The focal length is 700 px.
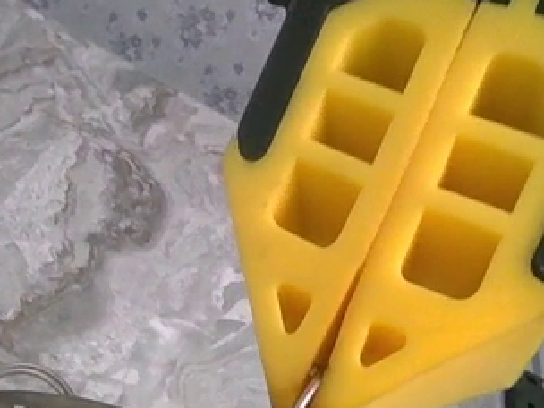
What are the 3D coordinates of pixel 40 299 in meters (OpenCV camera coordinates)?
(-0.138, 0.057, 0.412)

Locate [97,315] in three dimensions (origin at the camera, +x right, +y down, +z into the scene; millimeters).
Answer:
(-106, 68, 423)

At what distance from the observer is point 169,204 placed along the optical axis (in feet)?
1.751

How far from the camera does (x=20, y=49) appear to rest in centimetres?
59.9

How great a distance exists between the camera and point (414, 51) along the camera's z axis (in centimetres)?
10.3

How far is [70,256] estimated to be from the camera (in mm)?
448

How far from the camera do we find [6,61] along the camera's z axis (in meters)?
0.576

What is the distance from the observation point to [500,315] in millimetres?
90

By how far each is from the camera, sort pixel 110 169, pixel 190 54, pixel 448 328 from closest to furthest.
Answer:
pixel 448 328 < pixel 110 169 < pixel 190 54

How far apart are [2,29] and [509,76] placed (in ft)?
1.955

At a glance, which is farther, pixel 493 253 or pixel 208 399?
pixel 208 399

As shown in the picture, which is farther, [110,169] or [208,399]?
[110,169]

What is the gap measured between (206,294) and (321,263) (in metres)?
0.392

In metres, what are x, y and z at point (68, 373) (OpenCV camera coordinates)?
(-0.113, 0.094, 0.384)

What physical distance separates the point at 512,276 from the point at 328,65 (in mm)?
39

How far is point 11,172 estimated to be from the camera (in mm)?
480

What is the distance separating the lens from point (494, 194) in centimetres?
9.8

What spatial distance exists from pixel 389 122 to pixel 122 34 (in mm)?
691

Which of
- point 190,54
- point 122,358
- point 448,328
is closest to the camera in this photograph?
point 448,328

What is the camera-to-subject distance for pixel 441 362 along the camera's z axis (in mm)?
90

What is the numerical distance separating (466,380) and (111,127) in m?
0.512

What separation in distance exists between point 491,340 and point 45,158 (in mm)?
464

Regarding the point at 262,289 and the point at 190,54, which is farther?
the point at 190,54
